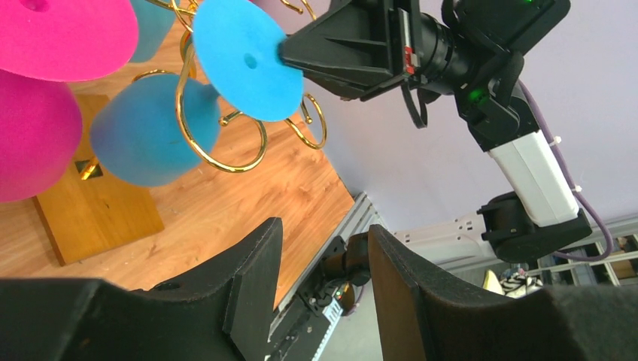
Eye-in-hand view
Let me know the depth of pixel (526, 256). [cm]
46.1 cm
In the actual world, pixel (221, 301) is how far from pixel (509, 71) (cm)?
31.2 cm
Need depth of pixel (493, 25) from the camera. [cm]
26.1 cm
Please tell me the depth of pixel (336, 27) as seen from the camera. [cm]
22.3 cm
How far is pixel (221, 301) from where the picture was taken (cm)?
6.5 cm
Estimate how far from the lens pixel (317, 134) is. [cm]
88.4 cm
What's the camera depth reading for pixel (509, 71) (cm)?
28.4 cm
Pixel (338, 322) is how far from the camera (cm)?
67.0 cm
